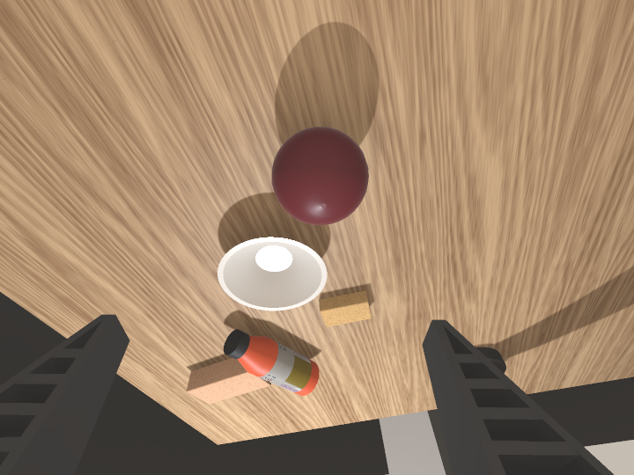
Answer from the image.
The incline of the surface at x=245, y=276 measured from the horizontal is 41°.
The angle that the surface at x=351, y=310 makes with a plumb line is 90°.
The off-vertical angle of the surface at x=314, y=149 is 27°.
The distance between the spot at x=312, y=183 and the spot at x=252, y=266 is 0.149 metres.
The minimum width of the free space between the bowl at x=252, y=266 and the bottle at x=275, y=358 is 0.060 metres.
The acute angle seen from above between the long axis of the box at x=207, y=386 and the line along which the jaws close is 28°.
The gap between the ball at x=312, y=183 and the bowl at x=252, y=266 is 0.033 metres.
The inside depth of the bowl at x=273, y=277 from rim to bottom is 0.024 metres.
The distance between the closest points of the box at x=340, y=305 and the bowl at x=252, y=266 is 0.035 metres.
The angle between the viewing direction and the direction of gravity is 41°.
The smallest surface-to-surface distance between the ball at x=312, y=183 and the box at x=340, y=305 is 0.139 metres.
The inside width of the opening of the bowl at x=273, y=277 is 0.089 metres.
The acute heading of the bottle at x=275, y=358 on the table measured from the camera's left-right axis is 49°.
